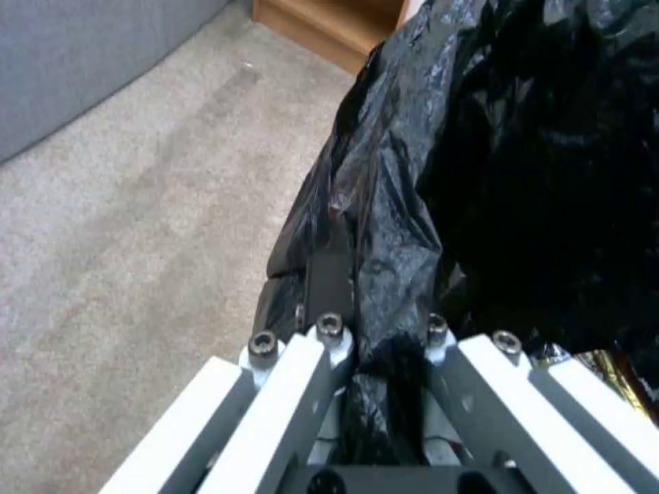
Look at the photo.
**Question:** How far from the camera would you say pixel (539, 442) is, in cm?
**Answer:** Estimated at 6.2 cm.

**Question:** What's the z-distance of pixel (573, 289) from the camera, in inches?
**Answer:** It's 8.3 in away.

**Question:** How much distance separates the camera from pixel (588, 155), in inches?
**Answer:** About 7.0 in from the camera.

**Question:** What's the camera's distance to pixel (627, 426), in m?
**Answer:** 0.067 m, roughly.

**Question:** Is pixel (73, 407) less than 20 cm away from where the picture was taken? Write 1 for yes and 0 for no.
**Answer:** 0

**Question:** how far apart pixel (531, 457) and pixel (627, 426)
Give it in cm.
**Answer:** Just about 2.2 cm.

